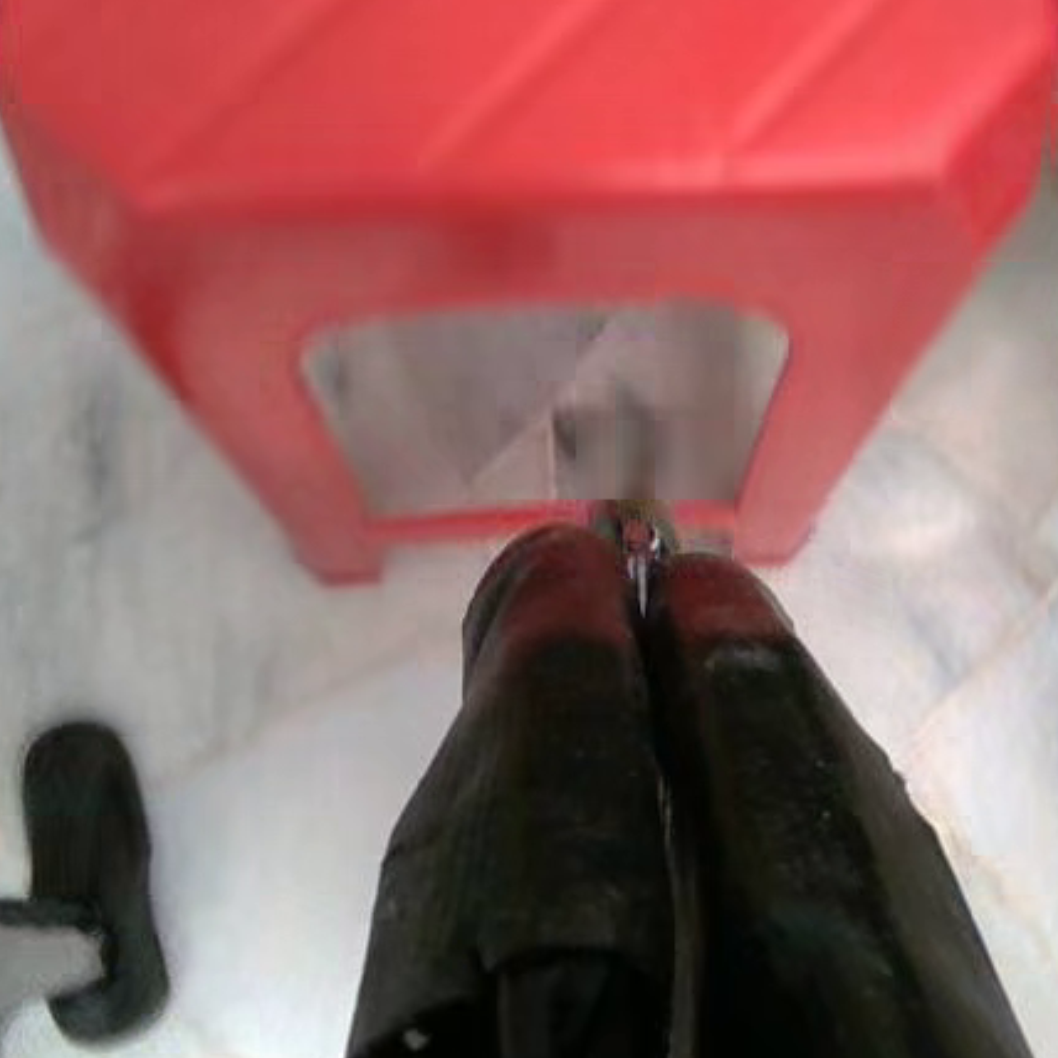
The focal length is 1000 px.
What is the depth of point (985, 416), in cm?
67.7
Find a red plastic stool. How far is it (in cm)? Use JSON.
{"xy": [275, 144], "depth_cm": 23.3}
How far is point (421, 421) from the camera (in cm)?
66.9
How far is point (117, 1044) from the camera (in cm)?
61.2
